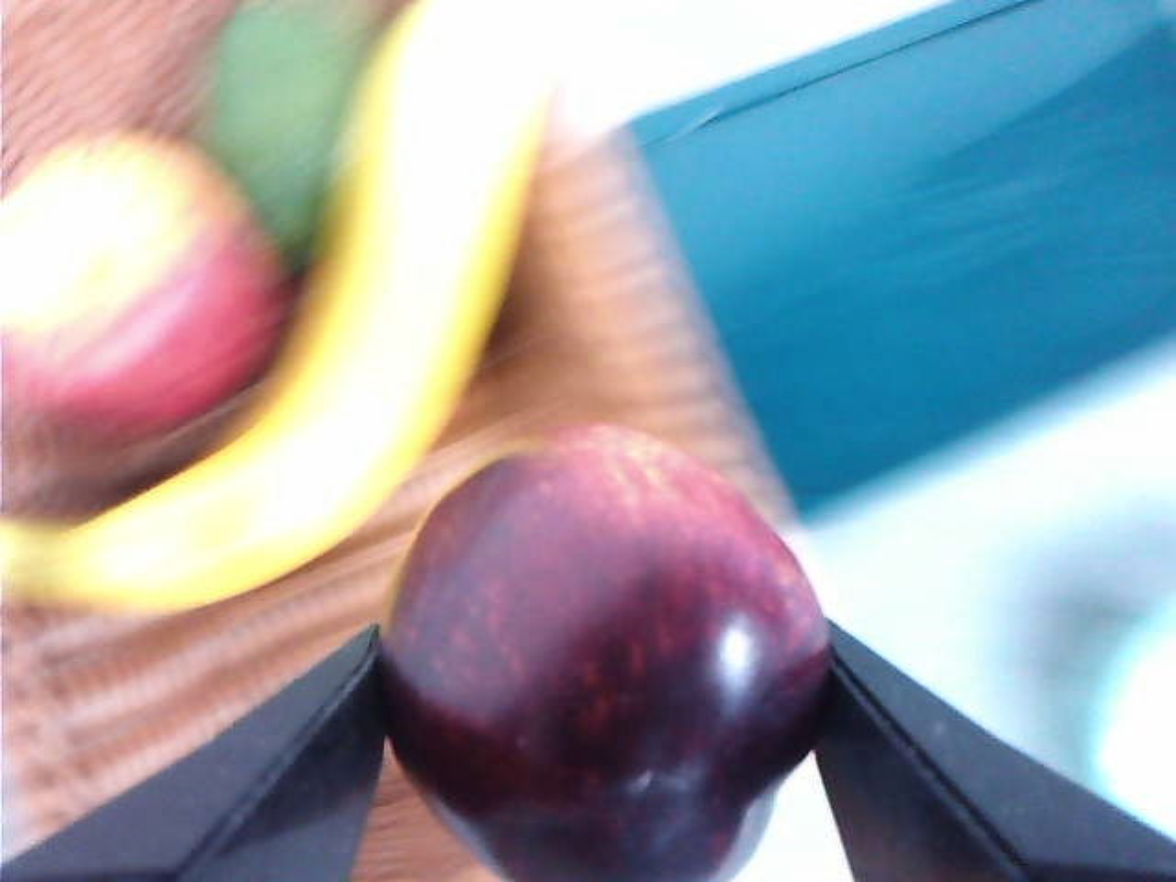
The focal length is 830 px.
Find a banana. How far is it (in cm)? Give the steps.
Pixel: (364, 384)
Opposite edges: (117, 609), (544, 65)
Apparent span = √((544 − 117)² + (609 − 65)²) = 692 px
Physical span ≈ 18.9 cm
Depth = focal length × physical span / apparent span = 830 × 18.9 / 692 = 22.7 cm
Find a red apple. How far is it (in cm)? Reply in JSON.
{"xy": [607, 638], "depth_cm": 9.3}
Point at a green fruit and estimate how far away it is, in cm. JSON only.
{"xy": [287, 59], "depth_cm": 23.5}
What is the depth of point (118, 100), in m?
0.261
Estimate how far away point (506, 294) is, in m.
0.286
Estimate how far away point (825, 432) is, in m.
0.295
